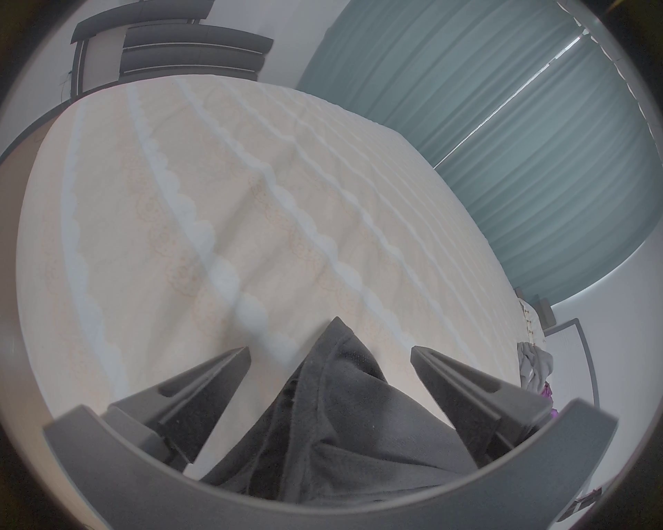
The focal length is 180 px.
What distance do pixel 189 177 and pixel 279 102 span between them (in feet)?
0.88

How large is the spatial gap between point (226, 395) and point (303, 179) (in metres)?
0.18

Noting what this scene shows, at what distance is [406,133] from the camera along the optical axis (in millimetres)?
1156

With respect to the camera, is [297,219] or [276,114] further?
[276,114]

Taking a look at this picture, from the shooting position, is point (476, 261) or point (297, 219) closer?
point (297, 219)

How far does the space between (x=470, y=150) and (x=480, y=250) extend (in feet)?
3.17

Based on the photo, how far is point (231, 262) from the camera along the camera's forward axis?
95 mm

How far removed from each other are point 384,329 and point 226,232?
0.440 ft

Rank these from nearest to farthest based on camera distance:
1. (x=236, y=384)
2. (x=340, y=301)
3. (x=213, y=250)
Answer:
(x=236, y=384) → (x=213, y=250) → (x=340, y=301)

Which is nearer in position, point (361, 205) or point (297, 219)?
point (297, 219)

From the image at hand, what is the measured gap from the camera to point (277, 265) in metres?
0.11

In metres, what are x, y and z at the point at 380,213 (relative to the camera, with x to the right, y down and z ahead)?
(0.062, -0.066, 0.218)

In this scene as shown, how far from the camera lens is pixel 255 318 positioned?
9.0 centimetres

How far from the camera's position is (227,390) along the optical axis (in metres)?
0.06

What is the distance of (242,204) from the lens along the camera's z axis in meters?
0.12

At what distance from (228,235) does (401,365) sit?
0.16 meters

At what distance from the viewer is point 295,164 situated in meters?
0.17

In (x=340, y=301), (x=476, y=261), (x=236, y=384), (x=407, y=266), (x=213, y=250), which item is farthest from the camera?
(x=476, y=261)

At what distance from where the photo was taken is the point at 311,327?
0.10 m

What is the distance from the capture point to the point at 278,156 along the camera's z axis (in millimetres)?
162

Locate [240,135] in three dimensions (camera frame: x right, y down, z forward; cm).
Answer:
(-9.3, -13.4, 14.8)

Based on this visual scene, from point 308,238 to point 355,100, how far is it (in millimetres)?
1807

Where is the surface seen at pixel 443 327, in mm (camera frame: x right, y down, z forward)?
(135, 74, 186)
